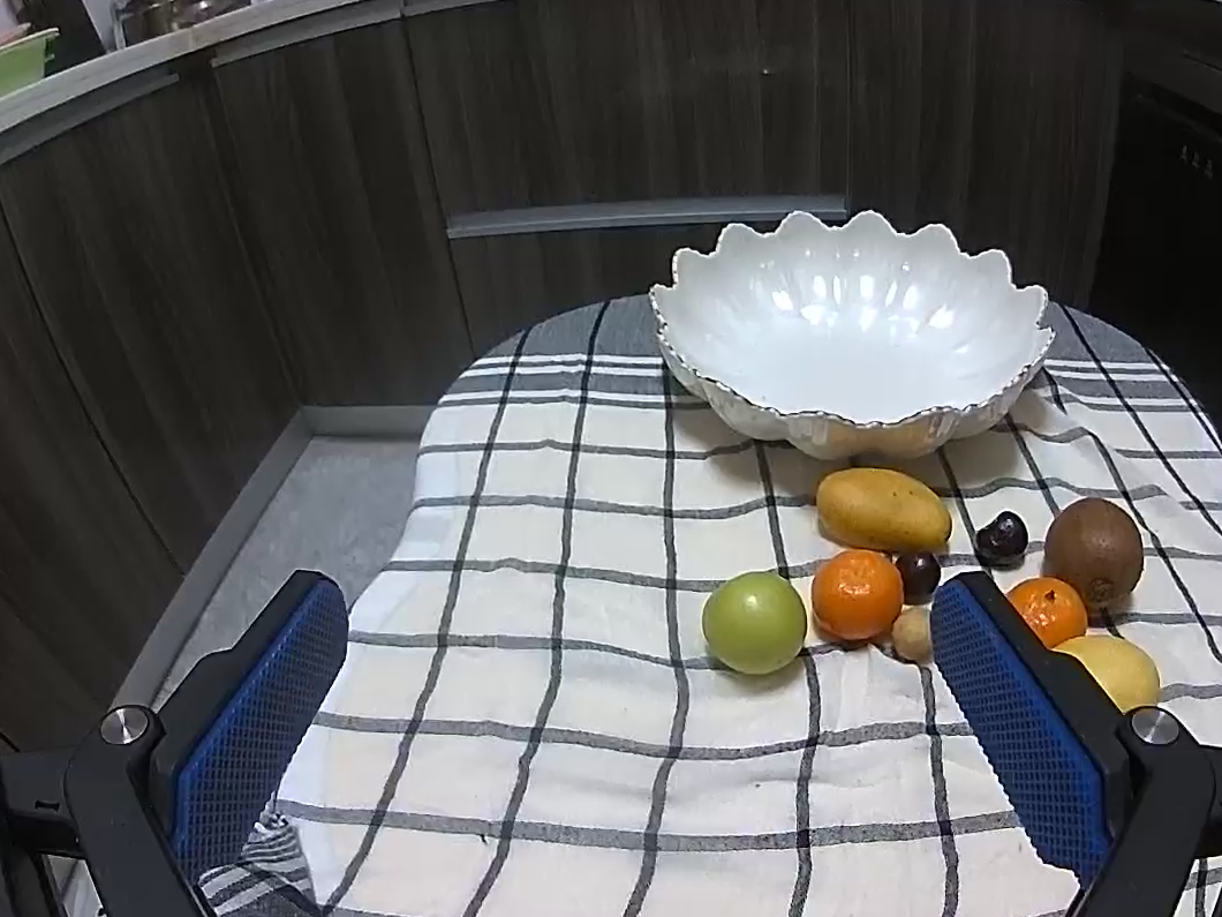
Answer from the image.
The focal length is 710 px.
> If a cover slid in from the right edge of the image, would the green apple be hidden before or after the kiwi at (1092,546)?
after
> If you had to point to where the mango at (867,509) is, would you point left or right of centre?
right
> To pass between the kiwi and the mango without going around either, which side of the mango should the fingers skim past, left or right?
right
